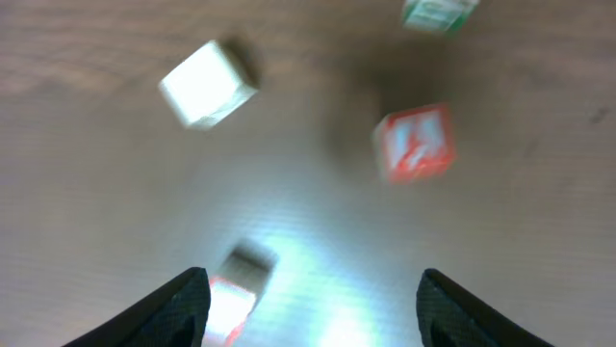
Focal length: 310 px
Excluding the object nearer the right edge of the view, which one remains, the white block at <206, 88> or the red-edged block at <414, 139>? the white block
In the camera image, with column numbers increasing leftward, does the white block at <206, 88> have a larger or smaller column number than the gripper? larger
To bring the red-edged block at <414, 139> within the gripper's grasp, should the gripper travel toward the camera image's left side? no
